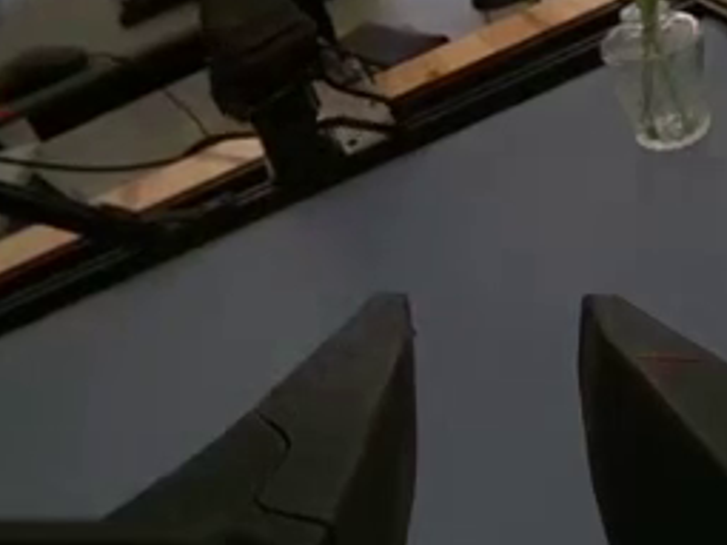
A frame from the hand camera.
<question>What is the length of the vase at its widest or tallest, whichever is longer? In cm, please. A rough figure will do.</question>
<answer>9 centimetres</answer>
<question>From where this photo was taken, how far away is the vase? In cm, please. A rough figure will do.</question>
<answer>63 centimetres</answer>
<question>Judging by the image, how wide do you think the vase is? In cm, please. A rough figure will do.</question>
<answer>6 centimetres</answer>
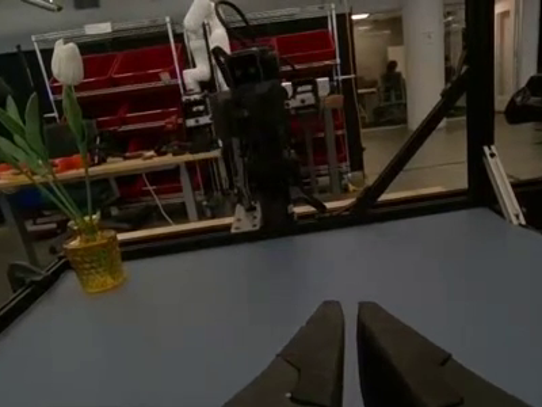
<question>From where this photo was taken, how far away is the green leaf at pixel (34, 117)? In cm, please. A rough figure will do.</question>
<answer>54 centimetres</answer>
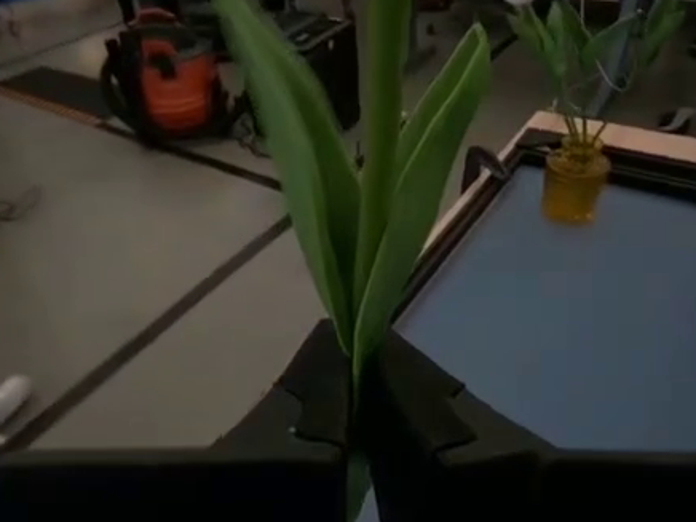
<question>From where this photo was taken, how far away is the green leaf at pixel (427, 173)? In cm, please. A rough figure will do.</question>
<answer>10 centimetres</answer>
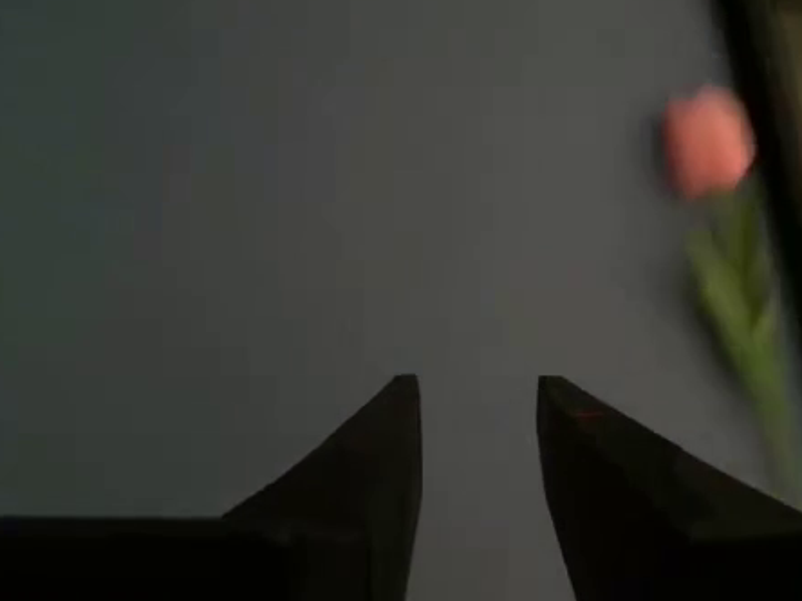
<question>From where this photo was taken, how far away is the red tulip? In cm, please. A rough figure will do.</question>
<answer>27 centimetres</answer>
